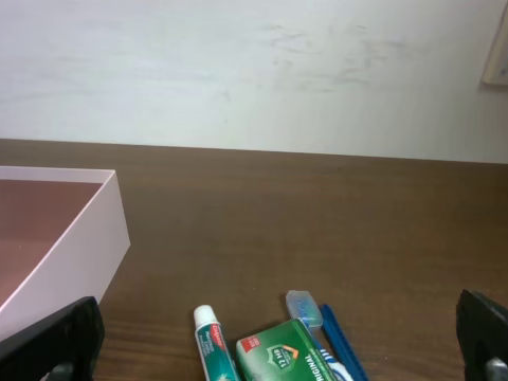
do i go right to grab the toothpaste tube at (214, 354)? nope
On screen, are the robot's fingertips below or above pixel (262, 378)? above
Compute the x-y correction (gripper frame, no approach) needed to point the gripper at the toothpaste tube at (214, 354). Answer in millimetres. left by 39 mm; down by 141 mm
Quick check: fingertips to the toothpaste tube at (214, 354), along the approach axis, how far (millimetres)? 104 mm
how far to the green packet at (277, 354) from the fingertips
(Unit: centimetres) 16.6 cm
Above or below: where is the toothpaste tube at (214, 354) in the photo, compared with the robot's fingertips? below
